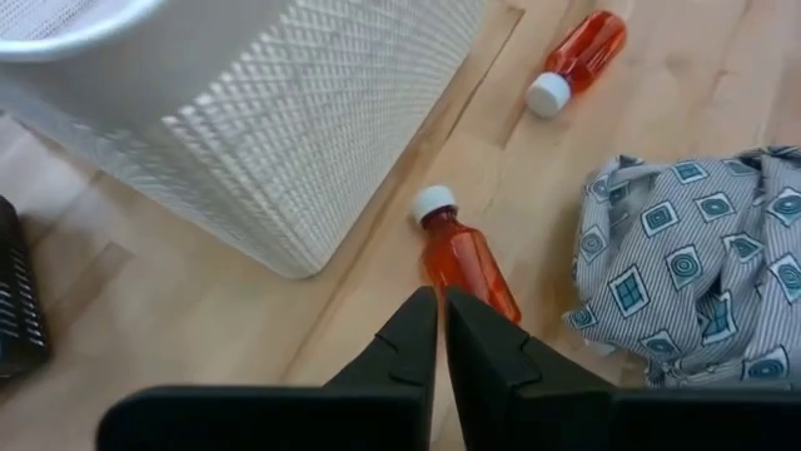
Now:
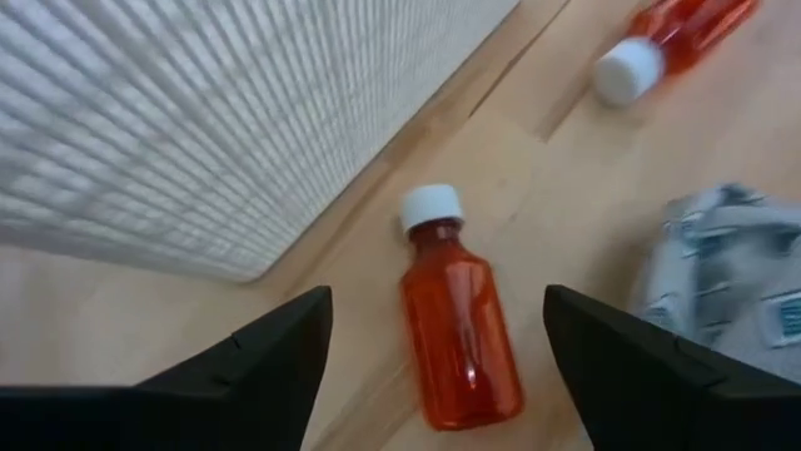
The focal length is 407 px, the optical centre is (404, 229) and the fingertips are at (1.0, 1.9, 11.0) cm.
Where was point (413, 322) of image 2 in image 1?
[436, 278]
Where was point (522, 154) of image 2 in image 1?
[489, 159]
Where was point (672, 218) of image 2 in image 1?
[591, 181]
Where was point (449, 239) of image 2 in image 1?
[451, 220]
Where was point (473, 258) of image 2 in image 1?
[469, 229]
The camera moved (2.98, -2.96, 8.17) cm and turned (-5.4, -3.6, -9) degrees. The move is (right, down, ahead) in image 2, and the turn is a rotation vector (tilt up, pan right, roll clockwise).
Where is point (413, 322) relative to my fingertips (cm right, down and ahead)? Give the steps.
Same point in image 1: (436, 278)
Lens distortion: small
With the camera's turn undone = (436, 278) rotated by (5.4, 3.6, 9) degrees = (456, 246)
Shift in y = 246 - 322 = -76 px
Pixels from centre = 246 - 229 = 17 px
Depth = (focal length · move down - pixels from centre · move ahead) / shift = (407 · (-2.96) - 17 · 8.17) / (-76) = (-1204.72 - 138.89) / (-76) = -1343.61 / (-76) = 17.7 cm
Right of the camera = (x - centre x) · depth / focal length = (413 - 404) · 17.7 / 407 = 0.4 cm
Down from the camera = (y - centre y) · depth / focal length = (322 - 229) · 17.7 / 407 = 4.0 cm
Offset = (right, down, depth) - fingertips = (0.4, 4.0, 17.7) - (1.0, 1.9, 11.0) = (-0.6, 2.1, 6.7) cm
Would the fingertips close on that exact spot? no
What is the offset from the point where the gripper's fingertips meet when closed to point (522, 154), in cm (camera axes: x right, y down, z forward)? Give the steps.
Same point in image 1: (489, 159)
Lens distortion: small
With the camera's turn undone = (489, 159) rotated by (5.4, 3.6, 9) degrees = (531, 134)
Shift in y = 134 - 154 = -20 px
Pixels from centre = 134 - 229 = -95 px
Depth = (focal length · move down - pixels from centre · move ahead) / shift = (407 · (-2.96) - (-95) · 8.17) / (-20) = (-1204.72 - (-776.15)) / (-20) = -428.57 / (-20) = 21.4 cm
Right of the camera = (x - centre x) · depth / focal length = (522 - 404) · 21.4 / 407 = 6.2 cm
Down from the camera = (y - centre y) · depth / focal length = (154 - 229) · 21.4 / 407 = -3.9 cm
Offset = (right, down, depth) - fingertips = (6.2, -3.9, 21.4) - (1.0, 1.9, 11.0) = (5.2, -5.8, 10.4) cm
Would the fingertips close on that exact spot? no
